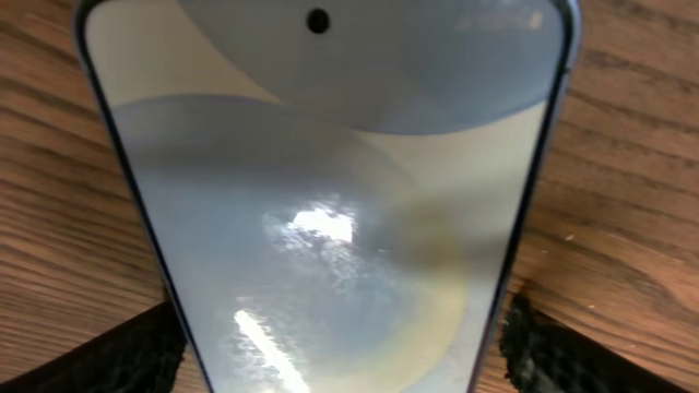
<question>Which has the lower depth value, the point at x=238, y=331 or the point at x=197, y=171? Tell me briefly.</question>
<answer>The point at x=197, y=171 sits closer.</answer>
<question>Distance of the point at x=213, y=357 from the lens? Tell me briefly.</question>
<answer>Depth: 99 mm.</answer>
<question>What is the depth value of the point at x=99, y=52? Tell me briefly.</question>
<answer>The depth is 62 mm.</answer>
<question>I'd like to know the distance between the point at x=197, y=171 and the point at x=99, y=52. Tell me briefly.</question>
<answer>Around 26 mm.</answer>
